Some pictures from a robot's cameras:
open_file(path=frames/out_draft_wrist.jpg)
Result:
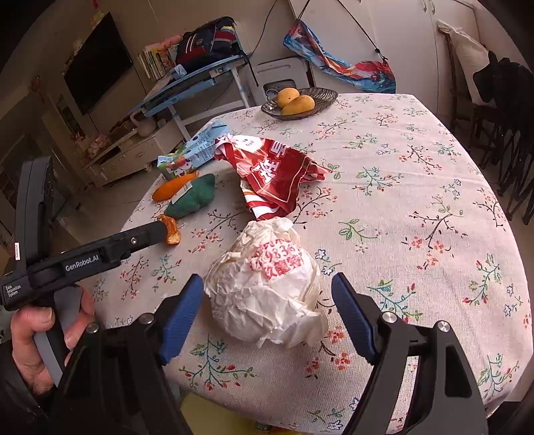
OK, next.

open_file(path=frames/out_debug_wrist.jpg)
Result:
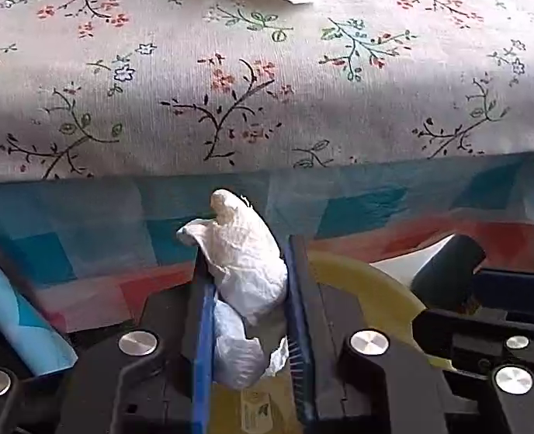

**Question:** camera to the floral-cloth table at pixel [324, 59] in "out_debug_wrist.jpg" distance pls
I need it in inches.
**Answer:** 8.3

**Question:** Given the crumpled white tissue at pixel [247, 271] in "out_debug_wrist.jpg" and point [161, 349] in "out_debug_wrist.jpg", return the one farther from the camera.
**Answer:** crumpled white tissue at pixel [247, 271] in "out_debug_wrist.jpg"

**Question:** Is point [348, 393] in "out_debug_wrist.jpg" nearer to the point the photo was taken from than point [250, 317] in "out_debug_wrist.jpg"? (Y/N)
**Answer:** Y.

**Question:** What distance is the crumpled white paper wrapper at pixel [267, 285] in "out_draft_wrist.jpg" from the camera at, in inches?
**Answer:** 4.1

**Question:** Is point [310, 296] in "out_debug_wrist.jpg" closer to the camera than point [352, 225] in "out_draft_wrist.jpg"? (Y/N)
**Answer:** Y.

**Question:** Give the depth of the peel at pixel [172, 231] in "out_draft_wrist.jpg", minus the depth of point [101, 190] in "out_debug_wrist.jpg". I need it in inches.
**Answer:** -1.8

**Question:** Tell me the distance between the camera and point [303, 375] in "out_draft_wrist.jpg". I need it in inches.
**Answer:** 3.8

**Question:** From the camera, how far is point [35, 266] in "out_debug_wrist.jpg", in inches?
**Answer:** 11.3

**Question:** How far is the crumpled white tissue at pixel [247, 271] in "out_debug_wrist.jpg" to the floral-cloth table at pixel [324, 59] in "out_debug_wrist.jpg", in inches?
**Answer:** 5.5

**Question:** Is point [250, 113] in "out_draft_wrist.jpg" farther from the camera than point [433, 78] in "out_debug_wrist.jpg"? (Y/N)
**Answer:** Y.

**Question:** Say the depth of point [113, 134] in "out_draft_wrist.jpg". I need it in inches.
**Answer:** 59.6

